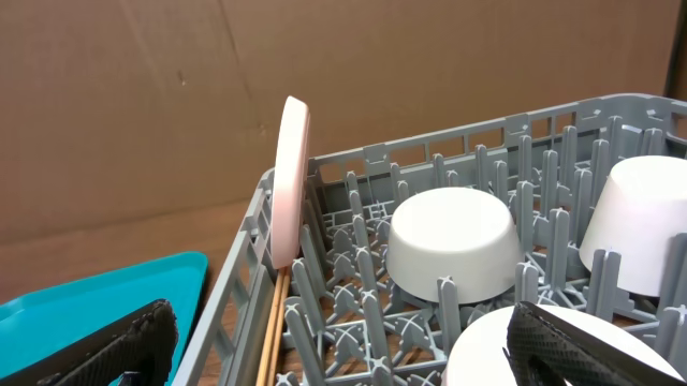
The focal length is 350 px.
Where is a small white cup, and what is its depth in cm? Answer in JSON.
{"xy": [640, 212], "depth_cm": 23.7}
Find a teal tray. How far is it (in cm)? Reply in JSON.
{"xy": [48, 317], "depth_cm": 44.5}
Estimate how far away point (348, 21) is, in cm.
54.7
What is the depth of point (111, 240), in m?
0.629
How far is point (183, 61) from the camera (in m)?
0.555
